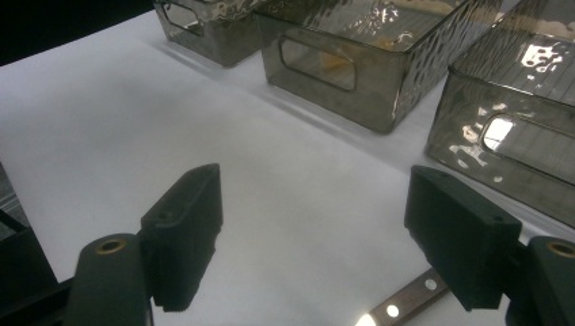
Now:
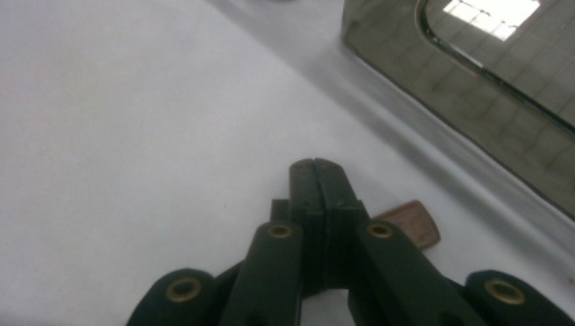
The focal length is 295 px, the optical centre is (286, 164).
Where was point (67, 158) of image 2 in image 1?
[278, 227]
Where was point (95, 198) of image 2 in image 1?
[303, 249]
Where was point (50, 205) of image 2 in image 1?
[276, 255]
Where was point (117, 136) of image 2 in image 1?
[306, 213]
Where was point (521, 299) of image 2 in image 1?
on the gripper
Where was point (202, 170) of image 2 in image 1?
[365, 229]
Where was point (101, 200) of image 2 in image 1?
[307, 250]
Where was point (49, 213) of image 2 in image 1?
[277, 259]
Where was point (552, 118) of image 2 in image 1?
[563, 182]
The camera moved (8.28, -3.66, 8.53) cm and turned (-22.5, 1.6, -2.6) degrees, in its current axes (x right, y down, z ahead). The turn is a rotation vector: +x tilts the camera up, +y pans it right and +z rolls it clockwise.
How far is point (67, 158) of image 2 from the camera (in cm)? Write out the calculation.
Match in image 1: (278, 227)
Lens distortion: small
With the camera's turn undone = (278, 227) rotated by (22.5, -1.6, 2.6) degrees = (270, 109)
Disparity in x = 270 - 67 = 203 px
Pixels from centre = 270 - 286 = -16 px
Depth = (focal length * move right - pixels from centre * move ahead) / disparity = (295 * 8.28 - (-16) * 8.53) / 203 = (2442.6 - (-136.48)) / 203 = 2579.08 / 203 = 12.7 cm
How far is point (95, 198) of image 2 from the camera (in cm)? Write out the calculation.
Match in image 1: (303, 249)
Lens distortion: small
With the camera's turn undone = (303, 249) rotated by (22.5, -1.6, 2.6) degrees = (293, 131)
Disparity in x = 293 - 95 = 198 px
Pixels from centre = 293 - 286 = 7 px
Depth = (focal length * move right - pixels from centre * move ahead) / disparity = (295 * 8.28 - 7 * 8.53) / 198 = (2442.6 - 59.71) / 198 = 2382.89 / 198 = 12.0 cm
